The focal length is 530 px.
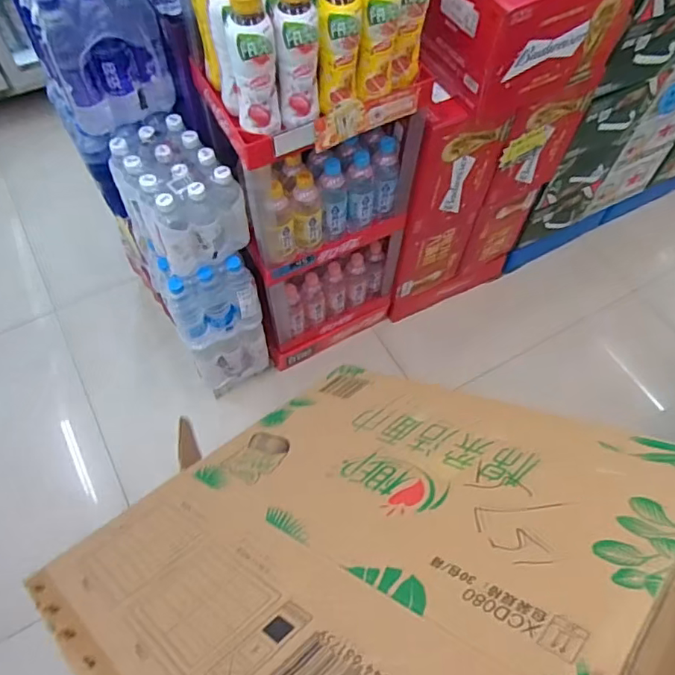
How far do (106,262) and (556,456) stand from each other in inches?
76.04

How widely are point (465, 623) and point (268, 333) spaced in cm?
99.5

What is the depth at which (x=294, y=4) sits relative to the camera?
2.301 feet

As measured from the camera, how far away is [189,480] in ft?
2.258

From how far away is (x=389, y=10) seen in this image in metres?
0.745

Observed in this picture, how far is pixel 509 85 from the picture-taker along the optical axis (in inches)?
36.80

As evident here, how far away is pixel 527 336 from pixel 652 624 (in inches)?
54.06

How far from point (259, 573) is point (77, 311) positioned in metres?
1.152

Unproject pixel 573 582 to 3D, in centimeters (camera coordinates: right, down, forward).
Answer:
(18.6, 19.3, 41.8)

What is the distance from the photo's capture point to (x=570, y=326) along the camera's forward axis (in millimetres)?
1704

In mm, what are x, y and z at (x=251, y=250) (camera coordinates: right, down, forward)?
(-179, -181, 1116)

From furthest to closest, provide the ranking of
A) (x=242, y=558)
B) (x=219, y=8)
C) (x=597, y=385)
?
(x=597, y=385) > (x=219, y=8) > (x=242, y=558)

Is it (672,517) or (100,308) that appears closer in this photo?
(672,517)

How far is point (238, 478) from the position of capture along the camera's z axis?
26.02 inches

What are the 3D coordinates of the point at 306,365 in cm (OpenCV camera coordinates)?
(-9.1, 8.2, 158.4)

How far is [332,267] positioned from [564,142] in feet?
1.981

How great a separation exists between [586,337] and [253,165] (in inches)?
50.48

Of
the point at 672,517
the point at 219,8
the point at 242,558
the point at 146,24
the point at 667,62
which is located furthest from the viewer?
the point at 667,62

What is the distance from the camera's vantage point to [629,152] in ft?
4.705

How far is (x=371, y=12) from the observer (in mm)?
747

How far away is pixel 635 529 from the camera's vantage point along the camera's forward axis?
1.480ft

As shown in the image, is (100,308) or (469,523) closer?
(469,523)
